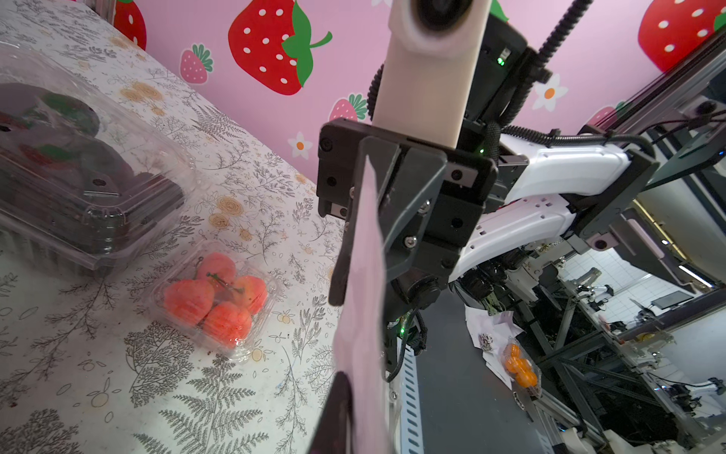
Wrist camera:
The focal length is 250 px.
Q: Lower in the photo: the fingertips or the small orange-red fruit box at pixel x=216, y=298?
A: In the photo, the fingertips appear lower than the small orange-red fruit box at pixel x=216, y=298.
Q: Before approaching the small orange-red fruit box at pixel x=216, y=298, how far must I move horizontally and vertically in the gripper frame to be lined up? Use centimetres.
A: You'd move 13.0 cm left and 7.0 cm down.
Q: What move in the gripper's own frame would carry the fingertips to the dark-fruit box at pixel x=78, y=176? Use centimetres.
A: Shift 20.8 cm left, 3.9 cm up and 12.8 cm forward.
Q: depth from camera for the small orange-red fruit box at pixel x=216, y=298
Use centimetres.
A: 24.0 cm or so.
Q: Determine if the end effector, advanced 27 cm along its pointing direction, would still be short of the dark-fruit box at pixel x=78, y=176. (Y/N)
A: N
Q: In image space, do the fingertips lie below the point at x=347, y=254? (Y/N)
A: Y.
